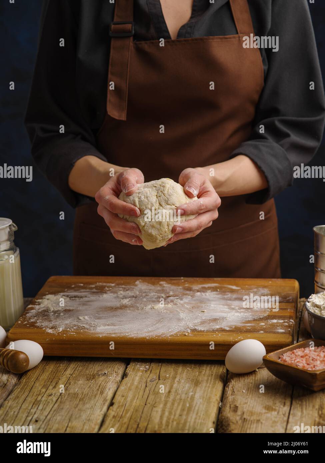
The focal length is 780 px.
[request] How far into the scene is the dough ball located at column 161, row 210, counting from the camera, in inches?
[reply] Along the camera's viewing axis, the dough ball located at column 161, row 210 is 46 in out.
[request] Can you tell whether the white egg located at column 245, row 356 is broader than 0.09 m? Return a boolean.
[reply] False
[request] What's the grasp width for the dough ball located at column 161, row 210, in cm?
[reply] The dough ball located at column 161, row 210 has a width of 12 cm.
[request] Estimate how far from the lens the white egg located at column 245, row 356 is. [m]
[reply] Seen from the camera, the white egg located at column 245, row 356 lies at a depth of 1.05 m.
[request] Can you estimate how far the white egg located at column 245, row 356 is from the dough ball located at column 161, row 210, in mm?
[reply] Between the dough ball located at column 161, row 210 and the white egg located at column 245, row 356, the distance is 262 mm.
